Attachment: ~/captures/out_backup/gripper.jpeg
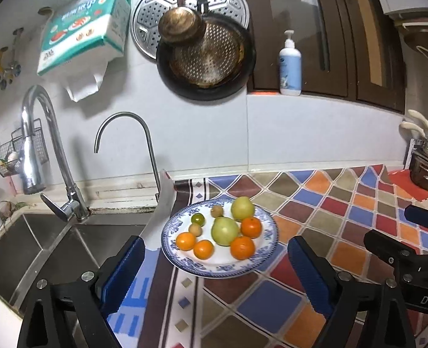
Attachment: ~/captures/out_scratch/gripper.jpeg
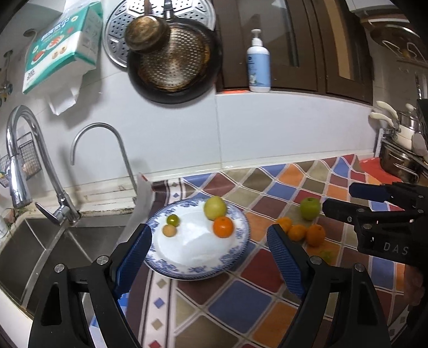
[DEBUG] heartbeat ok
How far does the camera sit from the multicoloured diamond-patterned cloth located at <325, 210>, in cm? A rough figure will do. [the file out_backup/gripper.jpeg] Its depth is about 38 cm.
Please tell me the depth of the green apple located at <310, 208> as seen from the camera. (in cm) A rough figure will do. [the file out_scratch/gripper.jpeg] About 30 cm from the camera.
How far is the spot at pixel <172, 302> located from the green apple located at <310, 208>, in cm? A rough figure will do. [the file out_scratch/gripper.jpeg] 30 cm or so.
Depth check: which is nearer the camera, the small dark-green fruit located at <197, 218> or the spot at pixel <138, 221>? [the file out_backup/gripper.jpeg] Should be the small dark-green fruit located at <197, 218>.
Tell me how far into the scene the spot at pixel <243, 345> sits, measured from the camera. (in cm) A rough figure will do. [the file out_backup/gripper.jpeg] Close to 15 cm.
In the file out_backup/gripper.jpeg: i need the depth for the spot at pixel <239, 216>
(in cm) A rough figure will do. 36 cm, roughly.
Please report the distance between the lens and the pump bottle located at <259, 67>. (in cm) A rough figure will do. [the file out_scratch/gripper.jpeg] 37 cm from the camera.
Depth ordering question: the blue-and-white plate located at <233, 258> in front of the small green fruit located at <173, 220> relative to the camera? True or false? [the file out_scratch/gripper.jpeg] true
